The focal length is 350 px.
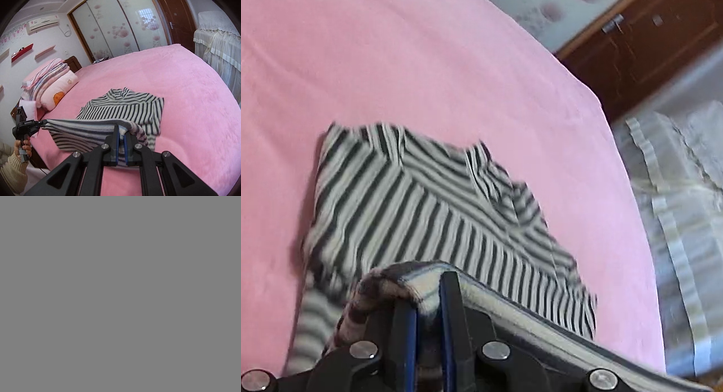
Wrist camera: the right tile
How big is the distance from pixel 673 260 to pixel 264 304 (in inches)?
60.98

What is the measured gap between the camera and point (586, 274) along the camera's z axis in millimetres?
626

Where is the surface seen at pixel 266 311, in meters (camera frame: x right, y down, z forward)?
(-0.163, 0.091, 0.220)

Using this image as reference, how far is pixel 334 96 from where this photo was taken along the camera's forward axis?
15.76 inches

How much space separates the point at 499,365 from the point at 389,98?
46.7cm

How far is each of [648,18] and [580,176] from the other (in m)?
2.478

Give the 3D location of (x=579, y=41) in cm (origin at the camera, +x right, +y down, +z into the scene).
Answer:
(68.8, -101.3, 211.0)

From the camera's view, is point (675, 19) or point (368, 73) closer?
point (368, 73)

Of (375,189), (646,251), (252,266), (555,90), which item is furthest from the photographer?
(555,90)

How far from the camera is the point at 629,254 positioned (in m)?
0.853

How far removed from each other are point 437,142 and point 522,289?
0.233 m

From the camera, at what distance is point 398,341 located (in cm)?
7.6

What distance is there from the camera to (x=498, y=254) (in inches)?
17.94

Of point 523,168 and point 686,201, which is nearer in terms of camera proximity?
point 523,168

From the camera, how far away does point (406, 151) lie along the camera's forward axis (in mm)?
427

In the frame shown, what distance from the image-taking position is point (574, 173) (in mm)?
850

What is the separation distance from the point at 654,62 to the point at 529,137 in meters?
2.692

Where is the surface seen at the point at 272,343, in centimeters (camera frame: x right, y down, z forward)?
(-15.4, 11.5, 21.0)

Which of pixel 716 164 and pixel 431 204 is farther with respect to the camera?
pixel 716 164

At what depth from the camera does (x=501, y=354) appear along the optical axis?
75 mm

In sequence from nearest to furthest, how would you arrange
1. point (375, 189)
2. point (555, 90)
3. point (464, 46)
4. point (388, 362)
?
point (388, 362) < point (375, 189) < point (464, 46) < point (555, 90)

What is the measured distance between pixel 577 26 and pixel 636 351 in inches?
79.49

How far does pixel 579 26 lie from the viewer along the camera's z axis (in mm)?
2037
